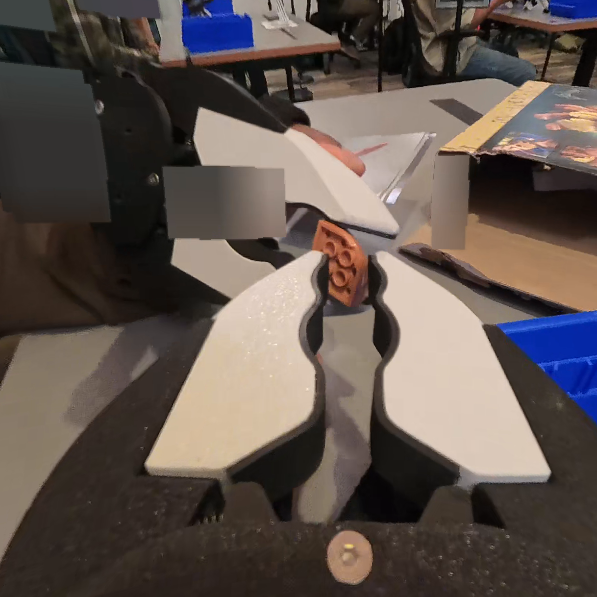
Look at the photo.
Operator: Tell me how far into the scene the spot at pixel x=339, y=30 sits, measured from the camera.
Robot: Approximately 402.0 cm.
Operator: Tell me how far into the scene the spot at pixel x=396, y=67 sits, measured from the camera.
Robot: Approximately 393.3 cm.
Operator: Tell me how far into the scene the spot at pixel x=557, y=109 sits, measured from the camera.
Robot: Approximately 40.7 cm.
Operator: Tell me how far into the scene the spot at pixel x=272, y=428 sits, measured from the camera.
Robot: Approximately 7.2 cm.
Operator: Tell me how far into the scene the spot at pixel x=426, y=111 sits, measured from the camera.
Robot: Approximately 66.0 cm.
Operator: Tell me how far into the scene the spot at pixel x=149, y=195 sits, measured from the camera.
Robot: Approximately 18.1 cm.
